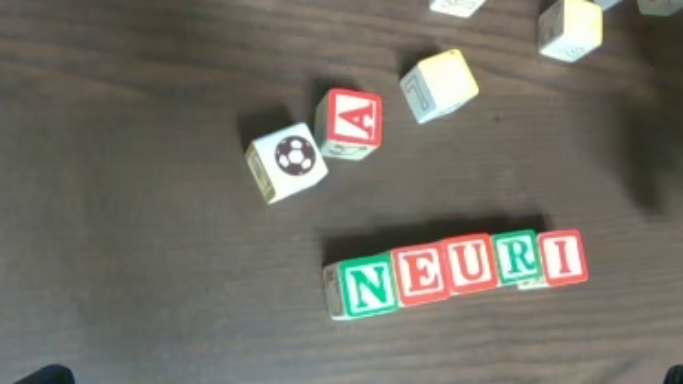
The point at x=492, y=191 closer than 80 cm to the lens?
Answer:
Yes
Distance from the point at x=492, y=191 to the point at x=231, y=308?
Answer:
Approx. 17.4 cm
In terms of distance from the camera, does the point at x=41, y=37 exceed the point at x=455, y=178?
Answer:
No
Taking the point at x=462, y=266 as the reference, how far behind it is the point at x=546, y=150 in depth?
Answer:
Approx. 6.9 cm
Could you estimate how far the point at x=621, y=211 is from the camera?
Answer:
Approx. 39.6 cm
